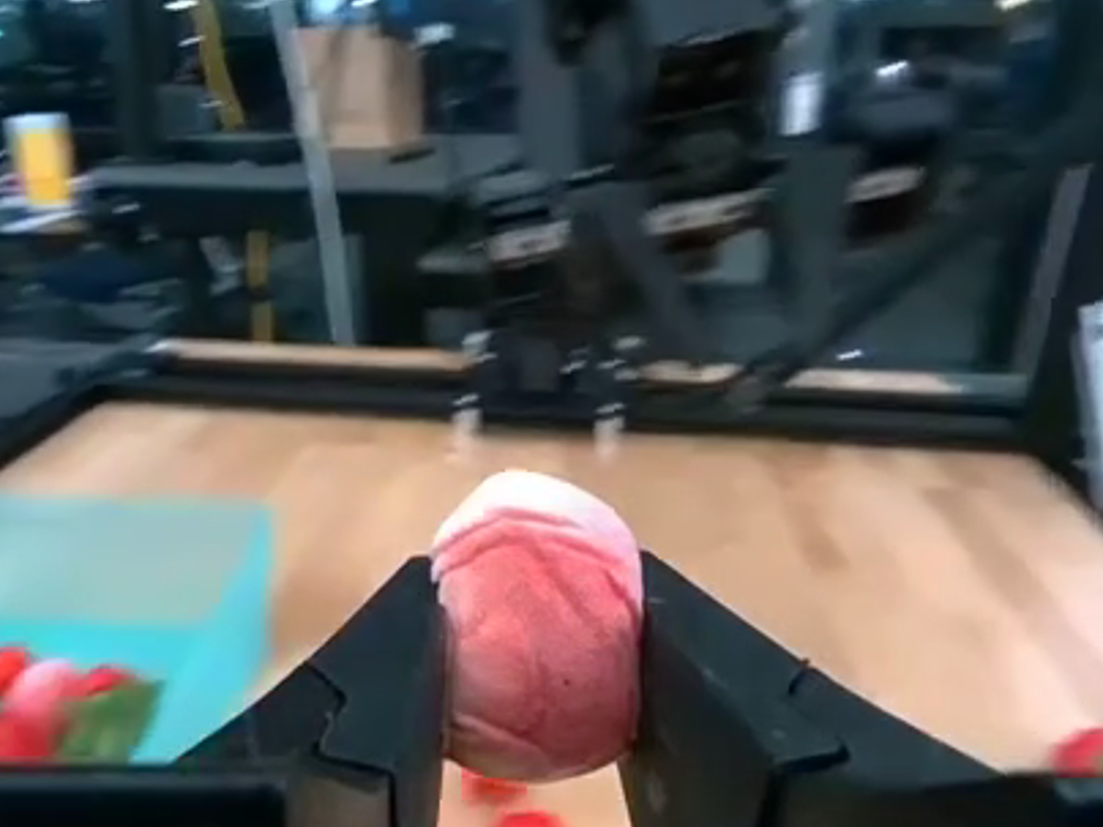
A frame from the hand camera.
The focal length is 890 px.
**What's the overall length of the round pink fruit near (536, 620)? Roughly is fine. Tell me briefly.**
close to 0.03 metres

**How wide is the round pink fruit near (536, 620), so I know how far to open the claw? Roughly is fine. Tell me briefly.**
Close to 0.02 metres.

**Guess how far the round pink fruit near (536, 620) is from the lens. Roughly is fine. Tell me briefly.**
About 0.09 metres.

